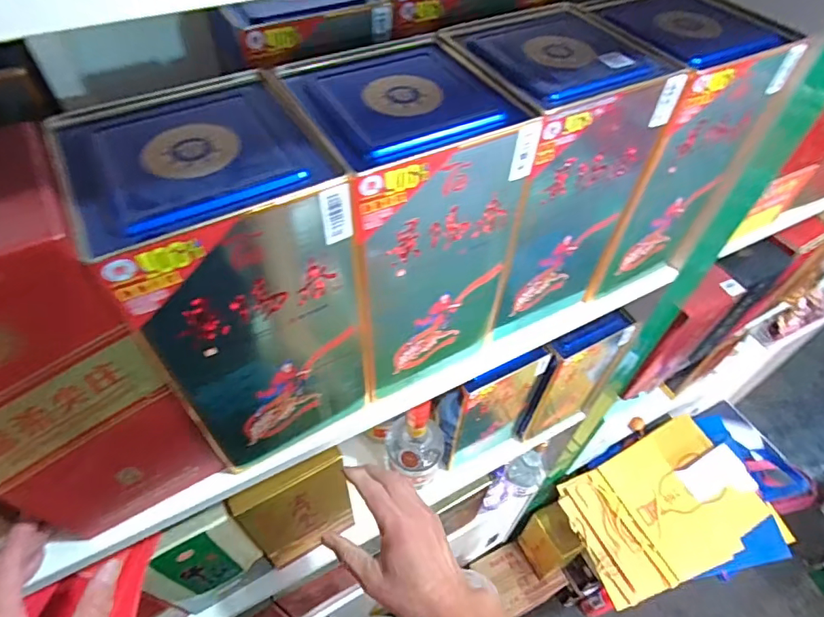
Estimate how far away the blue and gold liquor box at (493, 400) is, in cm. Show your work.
Edge pixels: (437, 420), (550, 357)
Physical size ≈ 20.4 cm
Size in pixels = sqrt((550 - 437)^2 + (420 - 357)^2) = 129 px
Focal length ≈ 500 px
Depth = focal length * physical size / size in pixels = 500 * 20.4 / 129 = 79.1 cm
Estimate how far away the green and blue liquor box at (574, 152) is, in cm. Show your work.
Edge pixels: (524, 12), (575, 296)
Physical size ≈ 28.2 cm
Size in pixels = sqrt((575 - 524)^2 + (296 - 12)^2) = 289 px
Depth = focal length * physical size / size in pixels = 500 * 28.2 / 289 = 48.8 cm
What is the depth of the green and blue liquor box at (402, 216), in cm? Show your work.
Edge pixels: (369, 48), (462, 351)
Physical size ≈ 28.2 cm
Size in pixels = sqrt((462 - 369)^2 + (351 - 48)^2) = 317 px
Depth = focal length * physical size / size in pixels = 500 * 28.2 / 317 = 44.5 cm
